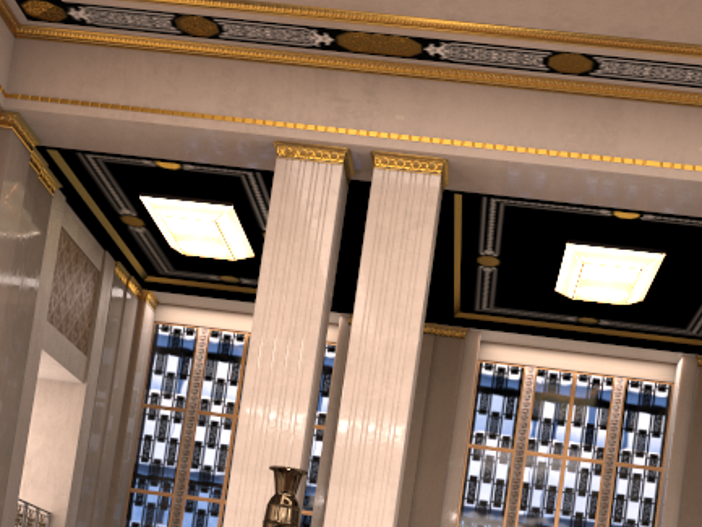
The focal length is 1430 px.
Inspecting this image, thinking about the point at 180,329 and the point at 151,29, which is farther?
the point at 180,329

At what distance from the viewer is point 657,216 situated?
16.4 m

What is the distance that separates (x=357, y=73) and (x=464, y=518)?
27.8ft

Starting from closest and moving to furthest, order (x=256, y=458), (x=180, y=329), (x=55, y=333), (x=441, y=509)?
(x=256, y=458), (x=55, y=333), (x=441, y=509), (x=180, y=329)

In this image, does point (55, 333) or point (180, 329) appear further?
point (180, 329)

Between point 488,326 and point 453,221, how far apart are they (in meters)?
4.53

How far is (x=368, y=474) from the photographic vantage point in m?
14.4

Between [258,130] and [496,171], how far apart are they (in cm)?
249

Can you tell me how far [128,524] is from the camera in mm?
21766

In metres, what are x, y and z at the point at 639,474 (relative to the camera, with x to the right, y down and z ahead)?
(4.37, 3.14, 21.45)

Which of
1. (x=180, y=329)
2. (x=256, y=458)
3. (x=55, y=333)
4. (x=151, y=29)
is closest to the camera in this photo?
(x=256, y=458)

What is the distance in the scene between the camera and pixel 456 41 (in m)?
14.7

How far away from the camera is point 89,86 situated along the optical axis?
15.6m

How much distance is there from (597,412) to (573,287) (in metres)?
3.63

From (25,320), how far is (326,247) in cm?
413

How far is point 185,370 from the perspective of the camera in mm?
22417

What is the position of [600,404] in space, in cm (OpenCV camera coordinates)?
(380, 212, 2180)

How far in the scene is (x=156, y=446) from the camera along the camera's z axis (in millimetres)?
22088

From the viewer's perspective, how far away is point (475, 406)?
71.9 feet

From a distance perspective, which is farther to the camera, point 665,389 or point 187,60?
point 665,389

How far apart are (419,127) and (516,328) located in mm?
6815

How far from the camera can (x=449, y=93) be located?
15280 millimetres

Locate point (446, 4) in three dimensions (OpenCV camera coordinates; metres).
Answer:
(0.89, -2.36, 14.20)
